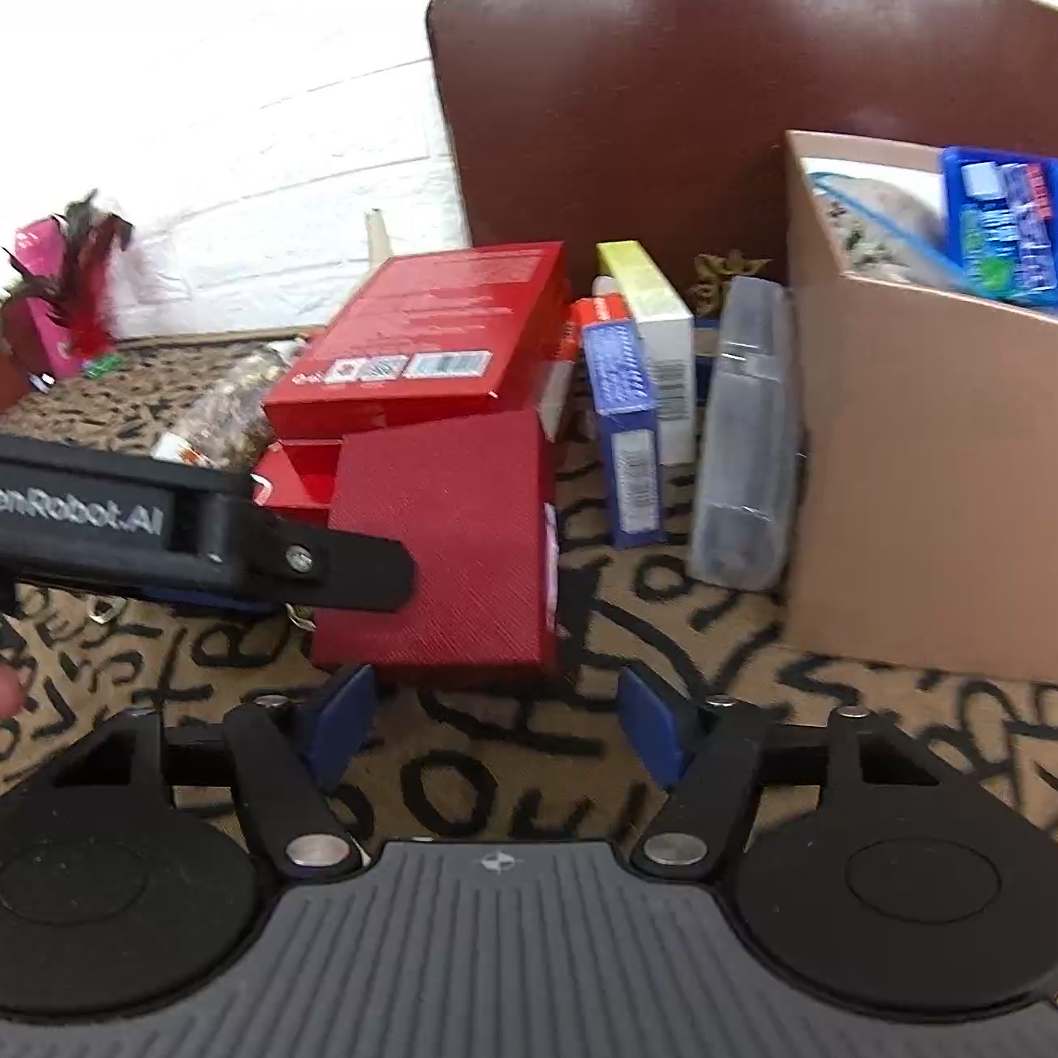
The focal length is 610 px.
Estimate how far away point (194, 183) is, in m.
0.44
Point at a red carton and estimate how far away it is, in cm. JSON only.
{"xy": [442, 336], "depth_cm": 23.1}
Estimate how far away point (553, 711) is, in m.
0.17
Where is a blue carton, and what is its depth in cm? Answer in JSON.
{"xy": [614, 354], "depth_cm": 20.0}
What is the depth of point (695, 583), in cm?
19.7
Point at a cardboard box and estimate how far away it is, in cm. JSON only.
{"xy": [967, 519], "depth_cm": 11.3}
